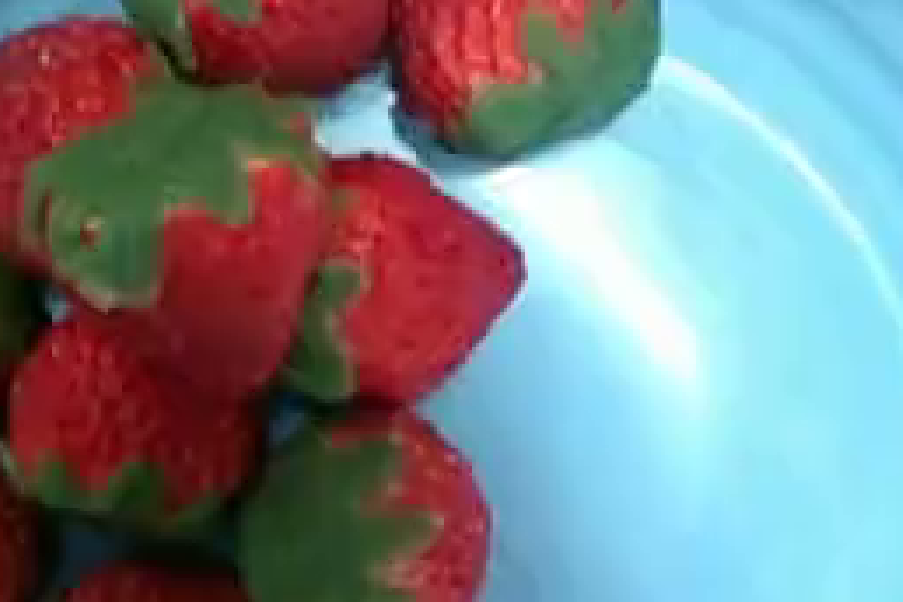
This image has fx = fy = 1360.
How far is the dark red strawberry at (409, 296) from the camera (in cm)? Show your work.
Actual size ≈ 2.6 cm
Edges: (387, 399), (434, 188)
Size in the image = √((434 − 387)² + (399 − 188)²) = 216 px
Depth = focal length × actual size / size in the image = 1360 × 2.6 / 216 = 16.4 cm
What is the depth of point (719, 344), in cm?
18.6
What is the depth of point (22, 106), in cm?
15.4
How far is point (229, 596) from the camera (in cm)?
17.3
